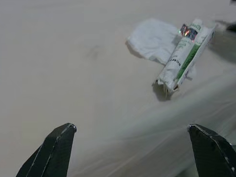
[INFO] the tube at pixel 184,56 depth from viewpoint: 24.2 cm
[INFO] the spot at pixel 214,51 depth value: 26.7 cm
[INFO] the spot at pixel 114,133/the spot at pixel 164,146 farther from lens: the spot at pixel 164,146
